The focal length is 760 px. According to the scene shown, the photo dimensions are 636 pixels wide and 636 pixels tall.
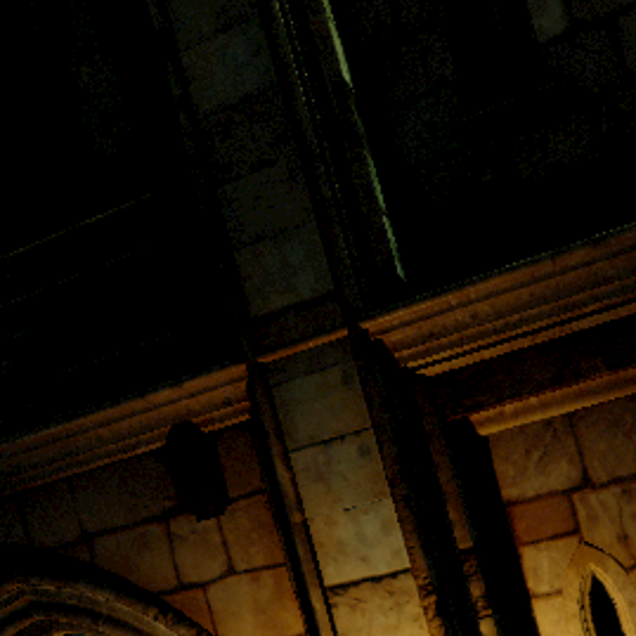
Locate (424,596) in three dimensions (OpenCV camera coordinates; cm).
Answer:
(47, 123, 313)

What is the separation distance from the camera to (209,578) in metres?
3.69

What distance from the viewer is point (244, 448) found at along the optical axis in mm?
3733

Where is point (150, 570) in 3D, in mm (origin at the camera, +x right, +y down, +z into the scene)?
(-881, 1331, 3805)

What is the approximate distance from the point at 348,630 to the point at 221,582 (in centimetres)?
77

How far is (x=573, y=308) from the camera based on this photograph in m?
3.29

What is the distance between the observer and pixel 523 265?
10.6 ft

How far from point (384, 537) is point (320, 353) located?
2.90ft

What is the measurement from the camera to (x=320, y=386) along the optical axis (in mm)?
3460

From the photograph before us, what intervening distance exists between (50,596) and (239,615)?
1.11m

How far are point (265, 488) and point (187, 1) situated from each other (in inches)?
90.7

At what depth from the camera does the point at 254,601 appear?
3606 mm

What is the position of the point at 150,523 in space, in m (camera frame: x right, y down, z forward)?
(-0.88, 1.09, 3.84)

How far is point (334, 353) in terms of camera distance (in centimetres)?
346

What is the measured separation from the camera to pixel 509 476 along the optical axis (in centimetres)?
354

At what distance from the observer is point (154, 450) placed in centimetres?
390
